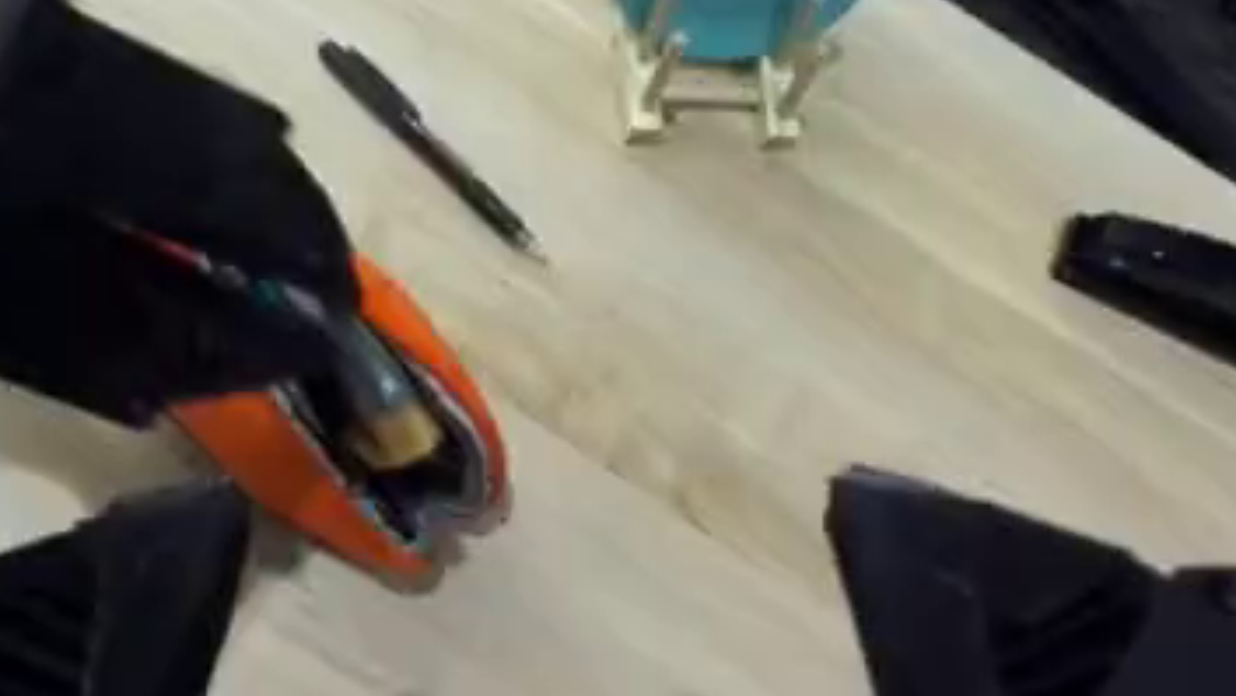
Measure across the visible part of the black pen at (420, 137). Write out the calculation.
Real size: about 14.4 cm
Opposite edges: (323, 40), (544, 260)
Apparent size = sqrt((544 - 323)^2 + (260 - 40)^2) = 312 px
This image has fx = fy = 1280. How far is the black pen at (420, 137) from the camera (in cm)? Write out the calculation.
Depth = focal length * real size / apparent size = 1280 * 14.4 / 312 = 59.1 cm
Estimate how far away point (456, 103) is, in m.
0.603
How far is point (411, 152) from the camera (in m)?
0.593
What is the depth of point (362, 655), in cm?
52.9
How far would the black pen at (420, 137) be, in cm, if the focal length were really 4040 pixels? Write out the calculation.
Depth = focal length * real size / apparent size = 4040 * 14.4 / 312 = 186.5 cm
